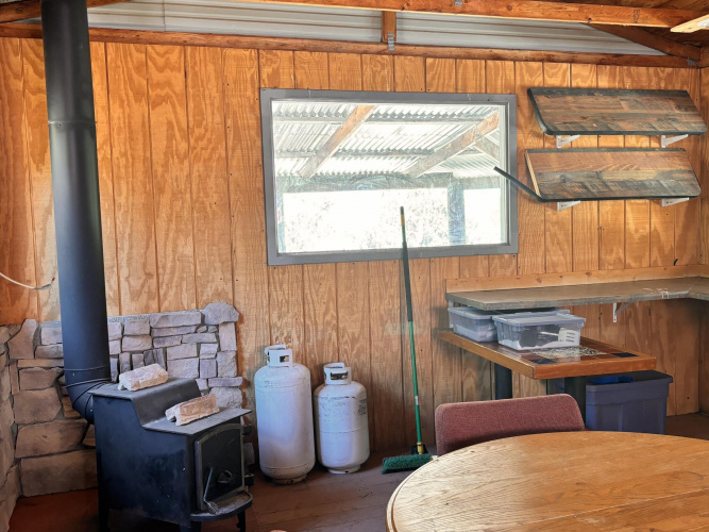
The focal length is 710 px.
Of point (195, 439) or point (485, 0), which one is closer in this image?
point (195, 439)

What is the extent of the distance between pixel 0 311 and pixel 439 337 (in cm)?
244

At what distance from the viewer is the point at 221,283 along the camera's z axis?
4013 mm

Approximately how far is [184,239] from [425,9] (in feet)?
5.85

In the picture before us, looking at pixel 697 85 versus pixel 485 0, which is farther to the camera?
pixel 697 85

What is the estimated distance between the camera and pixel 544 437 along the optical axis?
83.8 inches

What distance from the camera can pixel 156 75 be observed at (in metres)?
3.87

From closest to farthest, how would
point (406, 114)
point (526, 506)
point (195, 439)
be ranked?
point (526, 506) → point (195, 439) → point (406, 114)

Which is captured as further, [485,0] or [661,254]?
[661,254]

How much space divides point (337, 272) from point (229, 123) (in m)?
1.05

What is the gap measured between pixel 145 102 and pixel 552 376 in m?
2.55

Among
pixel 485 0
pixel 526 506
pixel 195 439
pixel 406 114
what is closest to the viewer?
pixel 526 506

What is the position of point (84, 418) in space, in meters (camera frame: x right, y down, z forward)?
(-1.35, 0.76, 3.60)

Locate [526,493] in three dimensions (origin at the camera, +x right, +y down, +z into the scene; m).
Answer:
(0.42, 0.55, 1.71)

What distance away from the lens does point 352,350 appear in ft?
13.9

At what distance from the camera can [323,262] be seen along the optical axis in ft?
13.6

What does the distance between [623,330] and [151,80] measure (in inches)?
131

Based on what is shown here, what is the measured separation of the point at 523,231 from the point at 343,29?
165cm

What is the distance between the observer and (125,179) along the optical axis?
3.87 m

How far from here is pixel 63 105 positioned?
330 centimetres

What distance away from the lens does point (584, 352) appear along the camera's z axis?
3465mm

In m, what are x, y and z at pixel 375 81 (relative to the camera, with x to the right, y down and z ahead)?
(0.13, -1.09, 4.17)

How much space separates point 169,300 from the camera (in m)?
3.96
